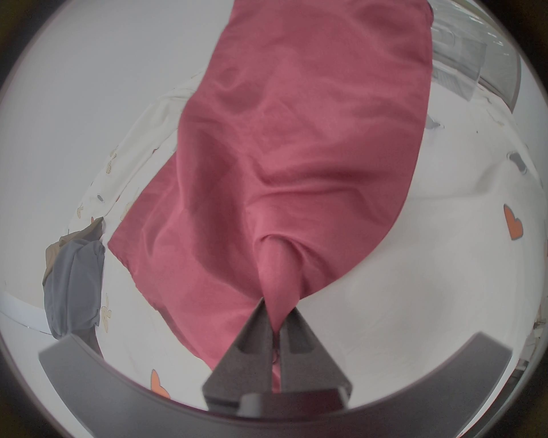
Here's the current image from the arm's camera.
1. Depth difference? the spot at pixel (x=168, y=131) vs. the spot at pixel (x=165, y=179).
0.141 meters.
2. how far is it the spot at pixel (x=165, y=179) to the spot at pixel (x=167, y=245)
0.104 meters.
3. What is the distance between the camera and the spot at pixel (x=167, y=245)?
0.141 meters.
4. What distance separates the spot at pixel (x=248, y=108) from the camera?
0.147 meters.
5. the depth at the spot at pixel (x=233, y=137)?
0.152 meters.
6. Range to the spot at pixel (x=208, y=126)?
0.160 meters.
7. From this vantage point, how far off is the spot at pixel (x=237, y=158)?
0.151 meters.
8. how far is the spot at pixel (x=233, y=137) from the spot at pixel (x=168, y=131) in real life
0.341 meters.
